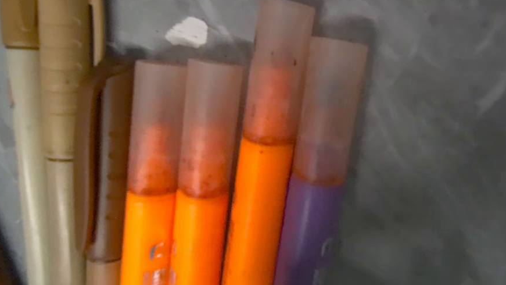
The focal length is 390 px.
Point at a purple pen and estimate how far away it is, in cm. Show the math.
Pixel: (304, 260)
Endpoints: (277, 256), (328, 265)
Size in the image = sqrt((328 - 277)^2 + (265 - 256)^2) = 52 px
Real size ≈ 1.4 cm
Distance = focal length * real size / size in the image = 390 * 1.4 / 52 = 10.5 cm
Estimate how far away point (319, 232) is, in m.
0.106
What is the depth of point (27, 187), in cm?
12.2
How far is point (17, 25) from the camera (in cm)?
11.3
